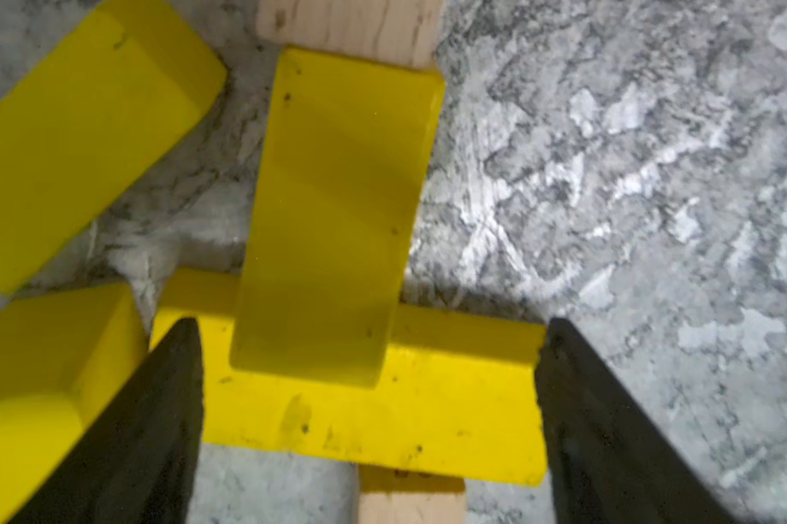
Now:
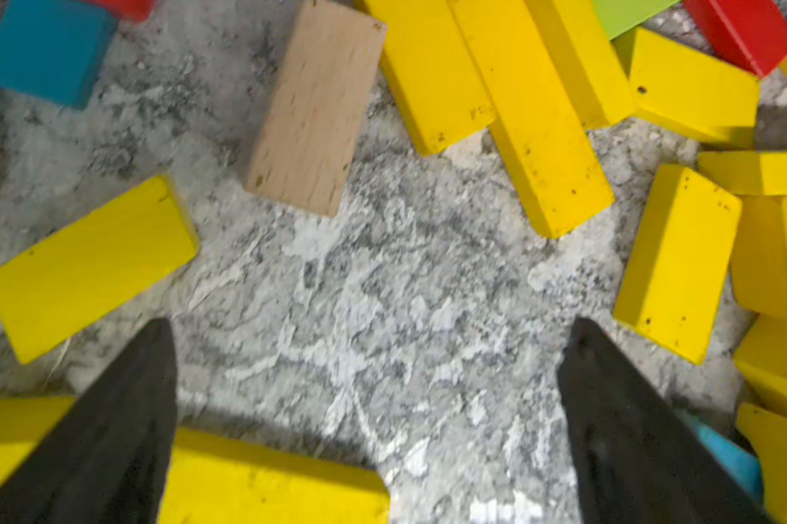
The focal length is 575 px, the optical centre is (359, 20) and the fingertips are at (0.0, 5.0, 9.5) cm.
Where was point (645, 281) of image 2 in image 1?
out of view
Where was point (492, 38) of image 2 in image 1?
out of view
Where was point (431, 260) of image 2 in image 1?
[599, 35]
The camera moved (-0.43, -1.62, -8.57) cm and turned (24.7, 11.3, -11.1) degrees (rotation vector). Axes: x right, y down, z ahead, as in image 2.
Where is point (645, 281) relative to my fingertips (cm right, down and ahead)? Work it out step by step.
In image 1: out of view, so can't triangulate
Depth ≈ 20.8 cm
Right of the camera ≈ 10.3 cm
Down from the camera ≈ 8.8 cm
From the fingertips = (right, down, depth) - fingertips = (10.3, 8.8, 20.8) - (0.0, 5.0, 9.5) = (10.3, 3.8, 11.3) cm
If I closed now, would that point be between the fingertips? no
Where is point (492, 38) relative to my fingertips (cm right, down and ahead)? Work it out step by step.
In image 1: out of view, so can't triangulate
Depth ≈ 20.8 cm
Right of the camera = (x - centre x) · depth / focal length = (492 - 359) · 20.8 / 575 = 4.8 cm
Down from the camera = (y - centre y) · depth / focal length = (38 - 20) · 20.8 / 575 = 0.7 cm
From the fingertips = (right, down, depth) - fingertips = (4.8, 0.7, 20.8) - (0.0, 5.0, 9.5) = (4.8, -4.3, 11.3) cm
If I closed now, would that point be between the fingertips? no
